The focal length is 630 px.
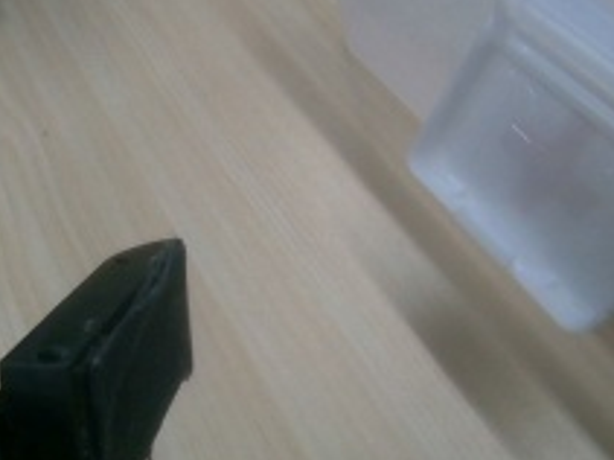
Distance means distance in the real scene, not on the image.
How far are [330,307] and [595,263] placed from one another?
97mm

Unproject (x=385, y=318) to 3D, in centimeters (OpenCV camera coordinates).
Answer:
(2.7, 3.0, 21.1)

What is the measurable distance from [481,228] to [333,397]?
0.076m

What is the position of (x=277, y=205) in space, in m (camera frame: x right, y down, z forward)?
(-0.010, -0.009, 0.240)

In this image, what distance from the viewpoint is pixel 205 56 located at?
286 millimetres

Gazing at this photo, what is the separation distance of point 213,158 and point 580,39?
15.8 centimetres

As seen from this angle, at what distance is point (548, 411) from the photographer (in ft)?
0.613

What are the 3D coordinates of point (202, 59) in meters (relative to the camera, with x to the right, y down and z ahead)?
(-0.046, -0.076, 0.286)

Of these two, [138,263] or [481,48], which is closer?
[138,263]

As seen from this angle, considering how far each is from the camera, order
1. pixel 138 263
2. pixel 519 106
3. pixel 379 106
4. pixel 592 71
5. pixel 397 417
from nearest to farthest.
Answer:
pixel 138 263 → pixel 592 71 → pixel 519 106 → pixel 397 417 → pixel 379 106

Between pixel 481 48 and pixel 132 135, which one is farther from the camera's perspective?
pixel 132 135

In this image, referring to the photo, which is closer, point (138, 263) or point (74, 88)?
point (138, 263)

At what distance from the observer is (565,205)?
0.146 meters

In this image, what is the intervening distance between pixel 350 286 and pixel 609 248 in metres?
0.098

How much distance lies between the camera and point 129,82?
0.934 ft

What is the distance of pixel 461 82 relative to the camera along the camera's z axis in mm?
163

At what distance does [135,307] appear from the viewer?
0.262 feet

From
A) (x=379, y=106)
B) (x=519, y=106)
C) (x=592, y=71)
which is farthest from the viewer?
(x=379, y=106)

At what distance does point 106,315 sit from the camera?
0.076 meters

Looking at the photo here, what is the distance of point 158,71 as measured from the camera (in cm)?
28.5

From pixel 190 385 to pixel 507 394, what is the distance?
0.101m

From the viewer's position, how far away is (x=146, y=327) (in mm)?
82

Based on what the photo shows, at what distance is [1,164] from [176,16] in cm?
10.3
